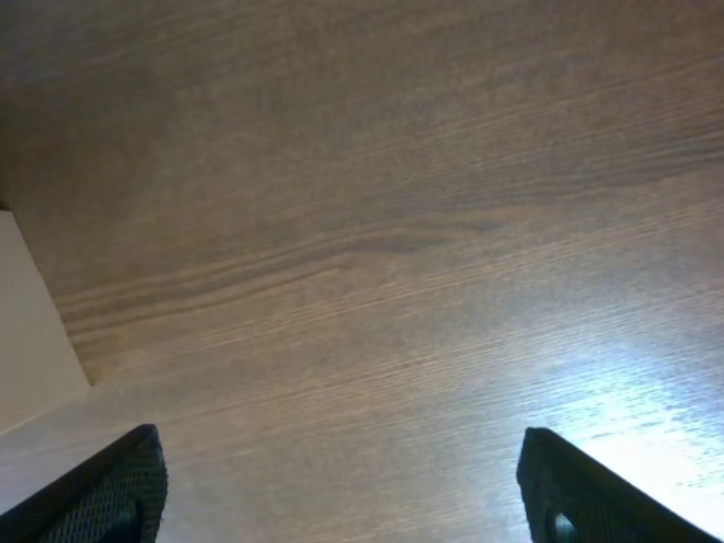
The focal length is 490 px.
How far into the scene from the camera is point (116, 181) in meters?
0.325

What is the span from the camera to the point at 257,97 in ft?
1.051

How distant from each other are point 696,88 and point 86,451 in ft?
1.548

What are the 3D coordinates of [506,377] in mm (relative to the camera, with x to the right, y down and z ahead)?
(94, 70, 325)

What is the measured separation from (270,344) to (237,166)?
0.396ft

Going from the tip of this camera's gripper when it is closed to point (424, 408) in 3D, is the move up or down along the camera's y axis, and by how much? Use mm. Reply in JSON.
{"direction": "down", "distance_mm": 56}

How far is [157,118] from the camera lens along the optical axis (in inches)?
12.69

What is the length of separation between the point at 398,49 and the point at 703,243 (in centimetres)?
23.3

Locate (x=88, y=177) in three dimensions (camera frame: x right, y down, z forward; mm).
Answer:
(-186, -64, 325)

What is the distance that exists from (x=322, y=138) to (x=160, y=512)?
0.266 m

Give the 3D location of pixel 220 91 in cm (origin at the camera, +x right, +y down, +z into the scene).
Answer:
(-9.4, -12.0, 32.1)

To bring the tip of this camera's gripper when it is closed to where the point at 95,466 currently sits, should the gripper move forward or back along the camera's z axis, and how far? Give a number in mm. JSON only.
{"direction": "back", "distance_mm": 22}

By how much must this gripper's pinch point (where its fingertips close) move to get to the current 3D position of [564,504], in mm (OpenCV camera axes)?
(35, 2, -17)

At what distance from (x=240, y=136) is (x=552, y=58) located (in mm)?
208

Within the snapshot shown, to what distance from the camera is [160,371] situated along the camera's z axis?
0.330m

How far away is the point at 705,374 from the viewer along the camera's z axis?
323 mm

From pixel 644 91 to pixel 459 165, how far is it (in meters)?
0.126

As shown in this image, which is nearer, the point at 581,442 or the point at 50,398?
the point at 50,398

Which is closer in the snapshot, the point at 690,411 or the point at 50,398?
the point at 50,398

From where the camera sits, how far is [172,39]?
0.320 metres

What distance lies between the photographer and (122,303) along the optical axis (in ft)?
1.077

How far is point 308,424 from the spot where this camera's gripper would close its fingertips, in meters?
0.247

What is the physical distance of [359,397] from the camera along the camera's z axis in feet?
1.076

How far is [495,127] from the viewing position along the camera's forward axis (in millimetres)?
318
